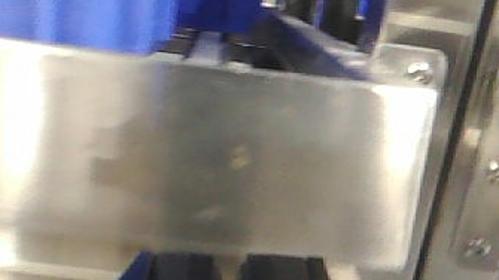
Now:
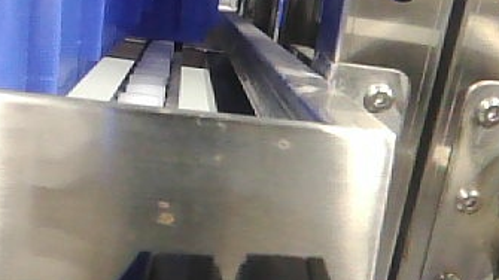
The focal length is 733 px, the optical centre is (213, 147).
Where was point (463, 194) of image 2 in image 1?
[494, 166]
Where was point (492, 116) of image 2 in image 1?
out of view
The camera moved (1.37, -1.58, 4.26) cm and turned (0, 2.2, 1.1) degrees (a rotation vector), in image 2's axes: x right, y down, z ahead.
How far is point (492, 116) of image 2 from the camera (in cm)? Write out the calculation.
Match in image 1: out of view, so can't triangulate
Depth ~ 34.3 cm
